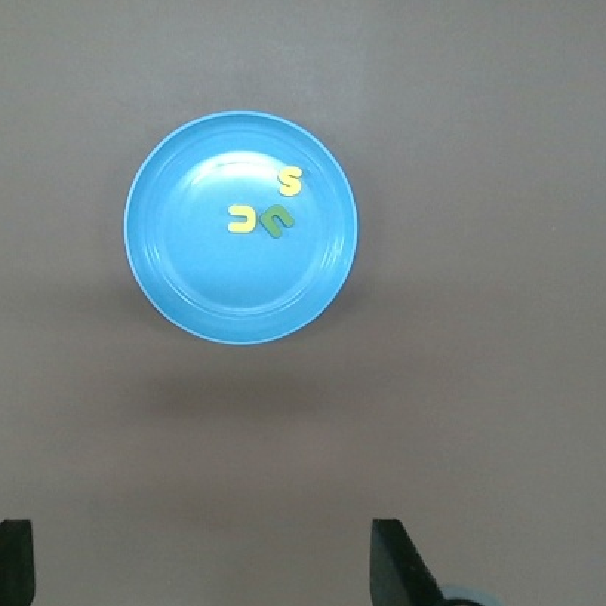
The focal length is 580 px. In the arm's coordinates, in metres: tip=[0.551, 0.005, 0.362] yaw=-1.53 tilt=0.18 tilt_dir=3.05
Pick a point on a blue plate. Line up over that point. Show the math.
Blue plate: pixel (206, 279)
Spot straight below the gripper: (237, 279)
Offset right in the image ≈ -0.027 m
Offset up in the image ≈ 0.001 m
Image right, in the arm's axes = (cos(yaw), sin(yaw)) = (cos(-1.53), sin(-1.53)) = (0.041, -0.999)
Image up, in the arm's axes = (-sin(yaw), cos(yaw)) = (0.999, 0.041)
Move = offset right * image right + offset up * image up = -0.027 * (0.041, -0.999) + 0.001 * (0.999, 0.041) = (0.000, 0.027) m
Target = tip + move = (0.551, 0.005) + (0.000, 0.027) = (0.551, 0.032) m
Distance to move = sqrt(0.000^2 + 0.027^2) = 0.027 m
Lined up before moving (within 0.02 m)? 0.027 >= 0.02, so no
